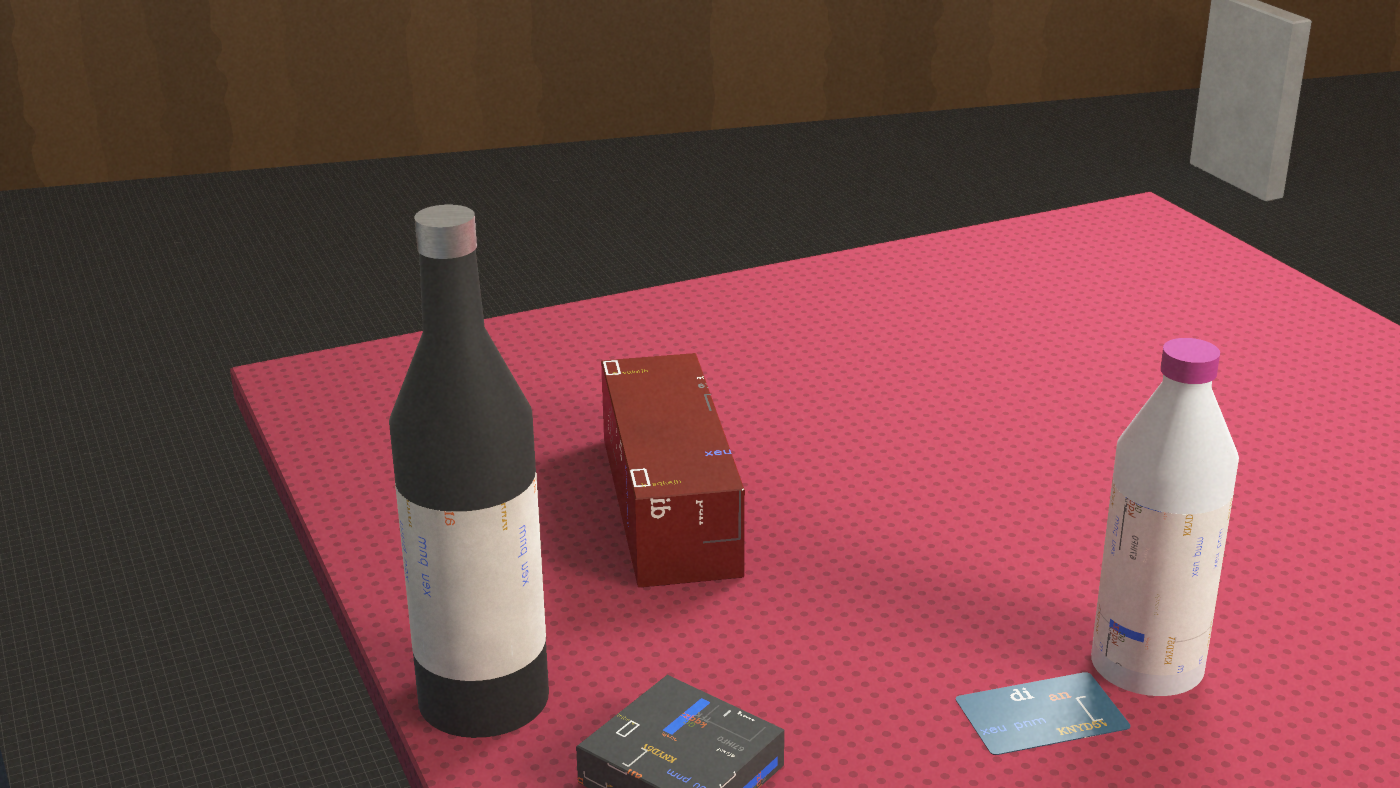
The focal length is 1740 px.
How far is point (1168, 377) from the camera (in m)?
0.940
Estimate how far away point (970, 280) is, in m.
1.526
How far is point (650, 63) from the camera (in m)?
4.402
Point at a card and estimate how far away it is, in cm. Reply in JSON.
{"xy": [1041, 713], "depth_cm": 99.5}
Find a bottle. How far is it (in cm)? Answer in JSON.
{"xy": [1166, 530], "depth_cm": 95.7}
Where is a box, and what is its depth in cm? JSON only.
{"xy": [680, 743], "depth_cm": 93.4}
